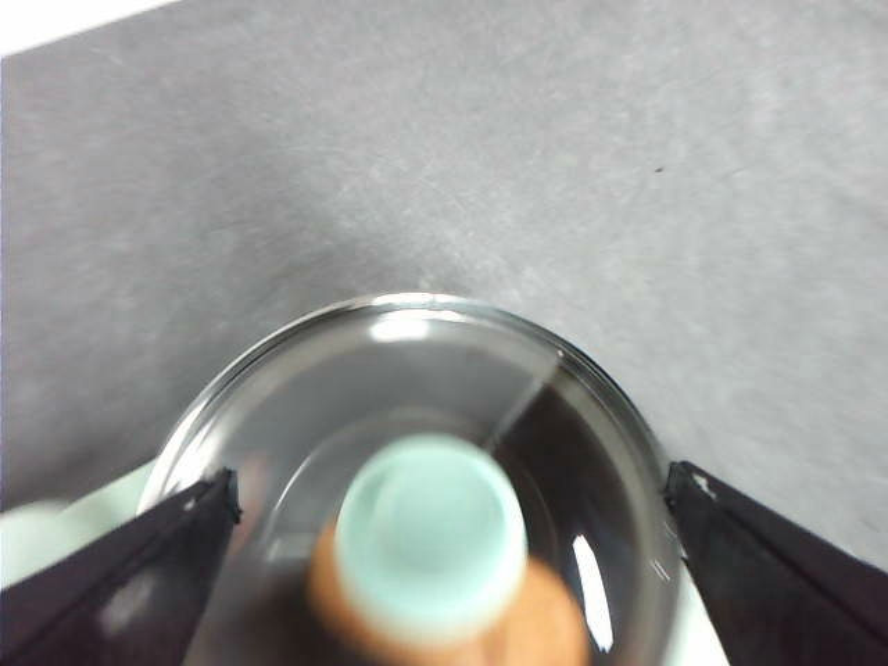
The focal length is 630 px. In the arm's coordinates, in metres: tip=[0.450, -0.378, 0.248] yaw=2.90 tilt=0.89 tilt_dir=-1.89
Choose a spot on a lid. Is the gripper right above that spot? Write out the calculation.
Lid: pixel (368, 373)
Where the gripper would land: (448, 519)
Gap right in the picture ≈ -0.024 m
Gap up in the picture ≈ 0.058 m
Picture right, in the arm's axes = (cos(yaw), sin(yaw)) = (cos(2.90), sin(2.90)) = (-0.971, 0.239)
Picture up, in the arm's axes = (-sin(yaw), cos(yaw)) = (-0.239, -0.971)
Move = gap right × picture right + gap up × picture up = -0.024 × (-0.971, 0.239) + 0.058 × (-0.239, -0.971) = (0.009, -0.062) m
Target = tip + move = (0.450, -0.378) + (0.009, -0.062) = (0.459, -0.440) m
Distance to move = √(0.009² + (-0.062)²) = 0.063 m
Lined up (within 0.02 m)? 0.063 ≥ 0.02, so no
